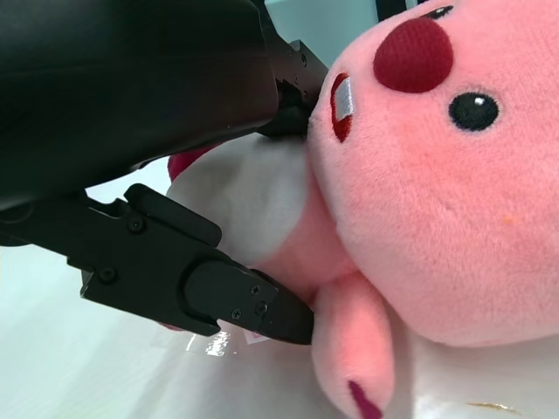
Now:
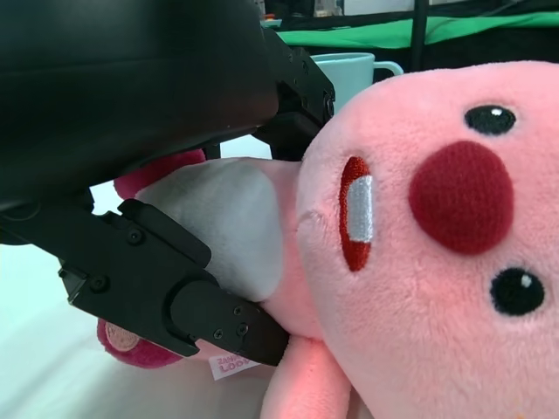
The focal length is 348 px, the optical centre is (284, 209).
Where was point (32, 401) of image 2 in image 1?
[125, 397]
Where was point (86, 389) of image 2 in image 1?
[162, 382]
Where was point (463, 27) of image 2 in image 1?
out of view
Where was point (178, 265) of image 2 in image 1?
moved
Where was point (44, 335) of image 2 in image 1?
[120, 338]
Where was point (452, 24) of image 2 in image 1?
out of view
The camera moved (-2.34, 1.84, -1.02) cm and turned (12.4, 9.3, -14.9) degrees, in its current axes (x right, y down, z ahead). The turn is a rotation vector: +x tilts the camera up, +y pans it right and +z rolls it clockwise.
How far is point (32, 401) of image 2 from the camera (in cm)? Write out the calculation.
Same point in image 1: (125, 397)
Lens distortion: small
With the camera's turn undone = (125, 397) rotated by (-12.4, -9.3, 14.9) degrees = (-51, 467)
Shift in x = -51 - 32 = -83 px
Pixels from centre = -51 - 284 = -335 px
Depth = (focal length · move right - pixels from centre · move ahead) / shift = (348 · (-2.34) - (-335) · (-1.02)) / (-83) = (-814.32 - 341.7) / (-83) = -1156.02 / (-83) = 13.9 cm
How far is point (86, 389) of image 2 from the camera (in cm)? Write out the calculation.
Same point in image 1: (162, 382)
Lens distortion: small
With the camera's turn undone = (162, 382) rotated by (-12.4, -9.3, 14.9) degrees = (7, 454)
Shift in x = 7 - 86 = -79 px
Pixels from centre = 7 - 284 = -277 px
Depth = (focal length · move right - pixels from centre · move ahead) / shift = (348 · (-2.34) - (-277) · (-1.02)) / (-79) = (-814.32 - 282.54) / (-79) = -1096.86 / (-79) = 13.9 cm
